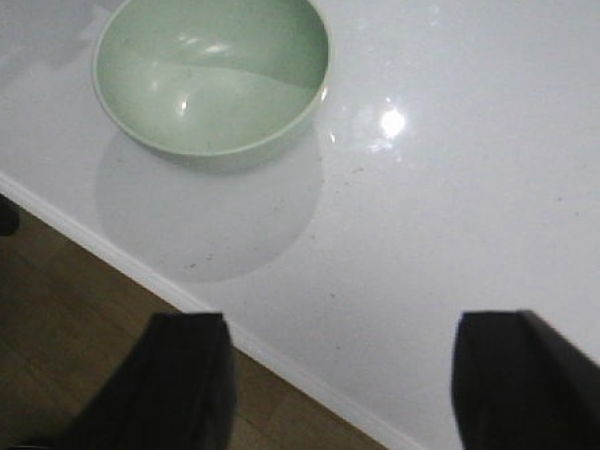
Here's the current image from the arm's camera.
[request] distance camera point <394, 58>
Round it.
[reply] 43 centimeters
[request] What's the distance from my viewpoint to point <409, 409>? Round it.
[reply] 34 centimeters
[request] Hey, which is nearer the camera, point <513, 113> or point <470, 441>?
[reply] point <470, 441>
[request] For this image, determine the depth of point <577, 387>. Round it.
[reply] 8 centimeters
